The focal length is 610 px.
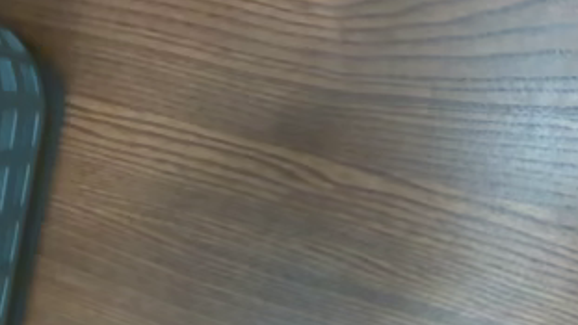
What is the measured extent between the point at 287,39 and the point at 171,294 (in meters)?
0.180

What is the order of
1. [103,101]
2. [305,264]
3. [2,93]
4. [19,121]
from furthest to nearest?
[103,101], [305,264], [19,121], [2,93]

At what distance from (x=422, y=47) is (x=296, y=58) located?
0.247 feet

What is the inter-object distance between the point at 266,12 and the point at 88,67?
0.124m

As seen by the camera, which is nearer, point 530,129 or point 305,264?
point 530,129

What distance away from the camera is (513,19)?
0.342 m

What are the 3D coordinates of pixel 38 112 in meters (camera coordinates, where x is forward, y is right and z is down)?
(0.362, -0.147, -0.029)

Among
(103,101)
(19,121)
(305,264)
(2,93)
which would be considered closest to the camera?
(2,93)

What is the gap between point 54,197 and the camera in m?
0.414

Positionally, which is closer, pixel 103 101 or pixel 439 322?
pixel 439 322

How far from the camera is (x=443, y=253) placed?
35.6 centimetres

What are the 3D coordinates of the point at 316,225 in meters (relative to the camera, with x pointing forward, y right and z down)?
(0.373, 0.018, 0.039)

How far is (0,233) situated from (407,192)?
0.237m

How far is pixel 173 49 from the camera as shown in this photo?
38.9cm

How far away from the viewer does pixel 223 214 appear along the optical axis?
0.387 metres

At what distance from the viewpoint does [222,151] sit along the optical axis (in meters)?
0.385

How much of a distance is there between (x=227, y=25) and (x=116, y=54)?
77 millimetres

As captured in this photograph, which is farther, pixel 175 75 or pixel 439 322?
pixel 175 75

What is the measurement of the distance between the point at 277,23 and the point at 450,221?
158 millimetres

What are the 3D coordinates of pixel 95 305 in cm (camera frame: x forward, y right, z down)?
(41.2, -13.2, 9.8)

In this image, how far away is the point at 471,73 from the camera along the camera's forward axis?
0.348m

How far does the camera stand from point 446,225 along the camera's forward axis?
0.355 metres

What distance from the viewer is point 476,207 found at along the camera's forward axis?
0.351m
